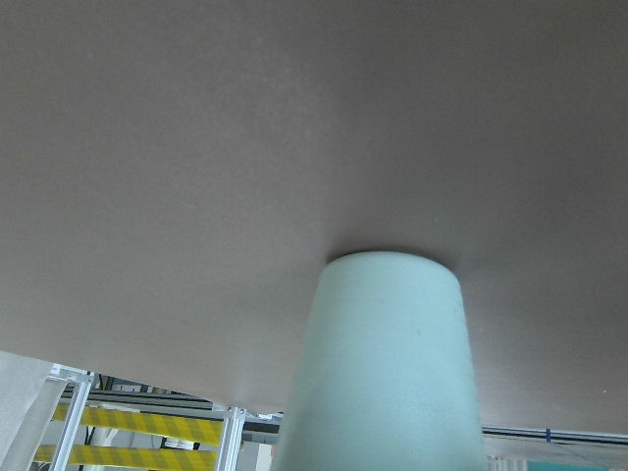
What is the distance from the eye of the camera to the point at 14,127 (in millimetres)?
132

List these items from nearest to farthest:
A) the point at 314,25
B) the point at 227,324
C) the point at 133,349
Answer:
1. the point at 314,25
2. the point at 227,324
3. the point at 133,349

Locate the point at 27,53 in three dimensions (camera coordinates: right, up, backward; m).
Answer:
(-0.066, 0.043, -0.105)

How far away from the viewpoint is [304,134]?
0.392 feet

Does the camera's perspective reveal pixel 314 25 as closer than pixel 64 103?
Yes

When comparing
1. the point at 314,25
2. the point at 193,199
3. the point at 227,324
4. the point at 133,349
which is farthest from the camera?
the point at 133,349

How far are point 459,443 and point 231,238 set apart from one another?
0.112 m

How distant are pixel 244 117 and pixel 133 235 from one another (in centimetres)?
10.4

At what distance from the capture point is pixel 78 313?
1.154ft

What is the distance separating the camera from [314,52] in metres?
0.095

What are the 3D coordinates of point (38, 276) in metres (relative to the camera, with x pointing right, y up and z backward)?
(-0.163, -0.023, -0.269)

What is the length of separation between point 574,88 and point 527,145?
0.77 inches

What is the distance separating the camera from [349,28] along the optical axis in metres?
0.089

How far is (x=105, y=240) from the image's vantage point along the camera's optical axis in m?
0.205

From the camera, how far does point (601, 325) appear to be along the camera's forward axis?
0.225m

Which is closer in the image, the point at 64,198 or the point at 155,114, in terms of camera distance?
the point at 155,114

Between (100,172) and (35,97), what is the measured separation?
0.114 feet

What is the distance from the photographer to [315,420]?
0.402ft

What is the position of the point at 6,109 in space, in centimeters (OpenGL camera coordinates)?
(-8.5, 3.6, -12.5)

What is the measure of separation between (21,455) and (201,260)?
1456 millimetres

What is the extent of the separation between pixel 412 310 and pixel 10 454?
1527 mm

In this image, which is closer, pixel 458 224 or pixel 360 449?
pixel 360 449

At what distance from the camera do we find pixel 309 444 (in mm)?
118
